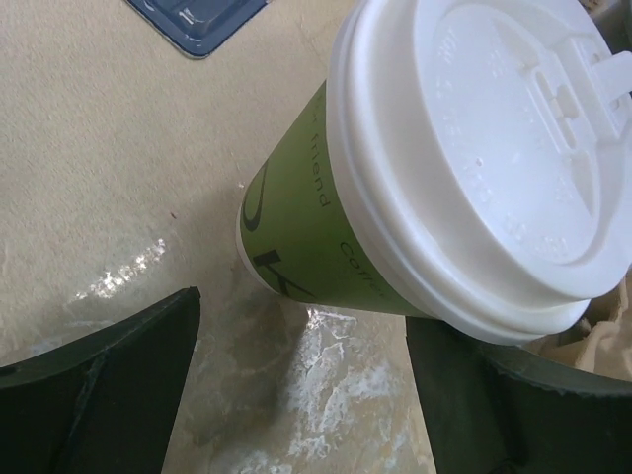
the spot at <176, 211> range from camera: 15.7 cm
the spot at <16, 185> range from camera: 13.1 cm
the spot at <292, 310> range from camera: 17.4 cm
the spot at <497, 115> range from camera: 7.5 cm
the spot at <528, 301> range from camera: 7.3 cm
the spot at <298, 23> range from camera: 21.0 cm
